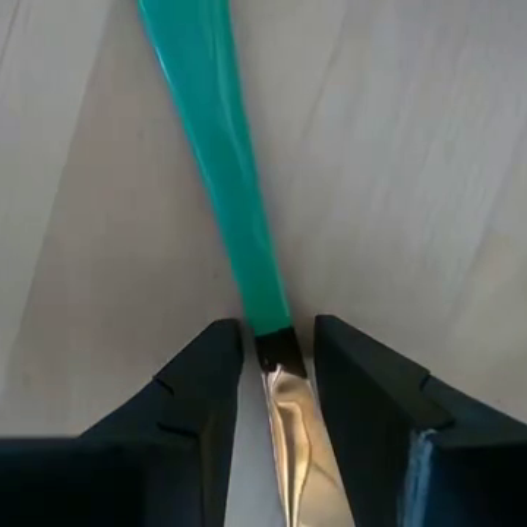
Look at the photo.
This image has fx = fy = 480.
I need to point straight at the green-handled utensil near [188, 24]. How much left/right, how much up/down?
Left: 1.8 cm and up: 6.6 cm.
